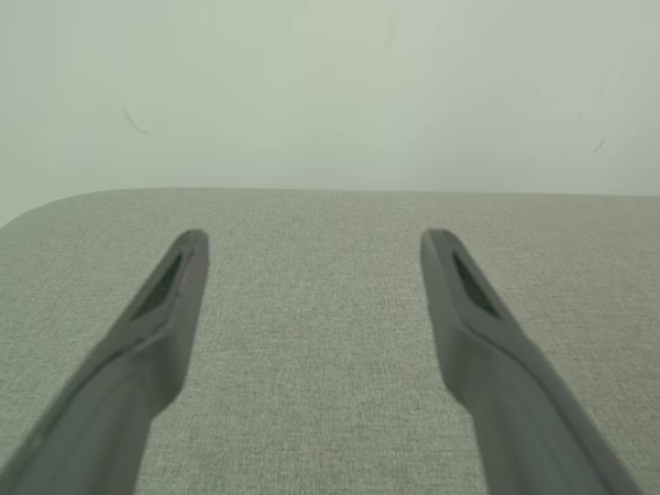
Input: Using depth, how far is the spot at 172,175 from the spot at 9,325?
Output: 37.0 cm
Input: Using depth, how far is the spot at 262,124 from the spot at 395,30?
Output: 18.7 cm
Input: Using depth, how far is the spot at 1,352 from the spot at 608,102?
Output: 63.9 cm
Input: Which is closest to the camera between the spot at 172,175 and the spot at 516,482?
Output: the spot at 516,482
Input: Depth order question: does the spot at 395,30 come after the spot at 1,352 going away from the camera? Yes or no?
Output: yes
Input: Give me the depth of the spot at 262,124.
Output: 62.9 cm
